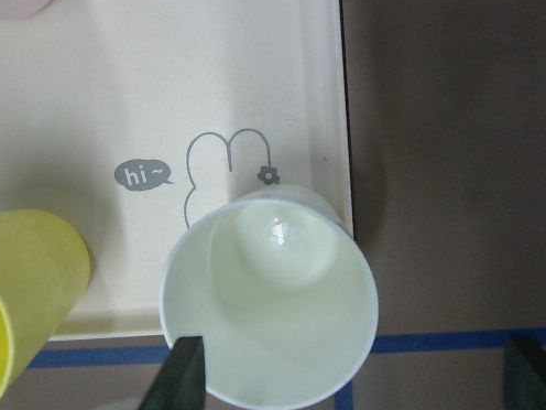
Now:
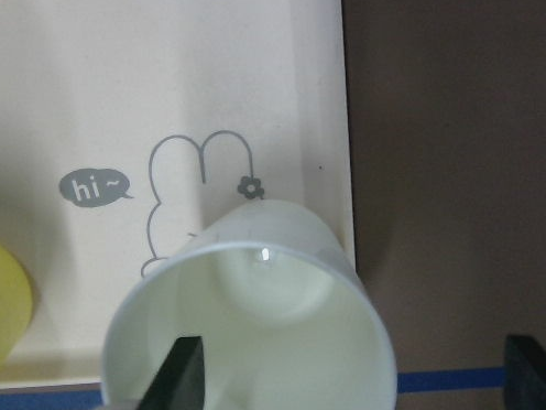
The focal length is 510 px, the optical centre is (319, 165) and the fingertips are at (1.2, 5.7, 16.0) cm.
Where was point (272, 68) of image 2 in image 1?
[286, 78]
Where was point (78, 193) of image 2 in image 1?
[129, 179]
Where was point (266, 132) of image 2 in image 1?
[281, 130]
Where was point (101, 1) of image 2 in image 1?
[151, 25]
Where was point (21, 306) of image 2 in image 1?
[81, 273]
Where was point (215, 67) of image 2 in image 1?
[240, 78]
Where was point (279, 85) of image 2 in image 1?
[291, 92]
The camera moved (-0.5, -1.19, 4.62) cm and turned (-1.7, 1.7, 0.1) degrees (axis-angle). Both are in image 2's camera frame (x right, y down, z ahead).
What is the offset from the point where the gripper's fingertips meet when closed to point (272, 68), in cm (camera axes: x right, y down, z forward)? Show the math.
Match in image 1: (286, 78)
Lens distortion: small
Corrected for the turn = (286, 78) rotated by (1.7, -1.7, -0.1) degrees = (270, 62)
Shift in y = 62 - 68 = -6 px, too small to triangulate
Depth ≈ 19.9 cm
Right of the camera = (x - centre x) · depth / focal length = (272 - 319) · 19.9 / 510 = -1.8 cm
Down from the camera = (y - centre y) · depth / focal length = (68 - 165) · 19.9 / 510 = -3.8 cm
Offset = (right, down, depth) - fingertips = (-1.8, -3.8, 19.9) - (1.2, 5.7, 16.0) = (-3.0, -9.5, 3.9) cm
If I closed now, would that point be between the fingertips? no
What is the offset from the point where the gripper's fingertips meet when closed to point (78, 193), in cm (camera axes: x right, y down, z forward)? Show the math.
Match in image 1: (129, 179)
Lens distortion: small
Corrected for the turn = (129, 179) rotated by (1.7, -1.7, -0.1) degrees = (112, 164)
Shift in x = 112 - 78 = 34 px
Pixels from centre = 112 - 319 = -207 px
Depth = (focal length · move right - pixels from centre · move ahead) / shift = (510 · (-0.5) - (-207) · 4.62) / 34 = (-255 - (-956.34)) / 34 = 701.34 / 34 = 20.6 cm
Right of the camera = (x - centre x) · depth / focal length = (78 - 319) · 20.6 / 510 = -9.7 cm
Down from the camera = (y - centre y) · depth / focal length = (193 - 165) · 20.6 / 510 = 1.1 cm
Offset = (right, down, depth) - fingertips = (-9.7, 1.1, 20.6) - (1.2, 5.7, 16.0) = (-10.9, -4.6, 4.6) cm
If I closed now, would that point be between the fingertips? no
